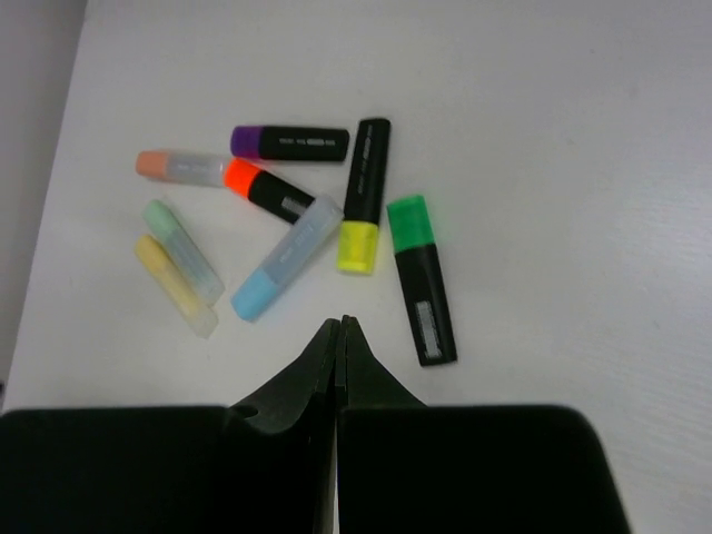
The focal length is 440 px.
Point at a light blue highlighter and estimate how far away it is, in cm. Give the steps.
Pixel: (323, 217)
Edges: (275, 249), (299, 270)
Span in the image = √((299 − 275)² + (270 − 249)²) = 32 px
Actual span ≈ 2.3 cm
Distance = focal length × actual span ÷ span in the image = 440 × 2.3 ÷ 32 = 31.6 cm
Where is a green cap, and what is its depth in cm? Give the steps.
Pixel: (408, 219)
Edges: (402, 197), (415, 247)
Span in the image = √((415 − 402)² + (247 − 197)²) = 52 px
Actual span ≈ 3.3 cm
Distance = focal length × actual span ÷ span in the image = 440 × 3.3 ÷ 52 = 27.9 cm
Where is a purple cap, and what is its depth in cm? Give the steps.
Pixel: (246, 136)
Edges: (243, 157), (247, 126)
Span in the image = √((247 − 243)² + (157 − 126)²) = 31 px
Actual span ≈ 2.4 cm
Distance = focal length × actual span ÷ span in the image = 440 × 2.4 ÷ 31 = 34.1 cm
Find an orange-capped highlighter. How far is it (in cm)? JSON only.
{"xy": [256, 184], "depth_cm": 33.4}
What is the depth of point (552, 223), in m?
0.243
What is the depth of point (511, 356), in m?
0.248
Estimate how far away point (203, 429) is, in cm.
3.3
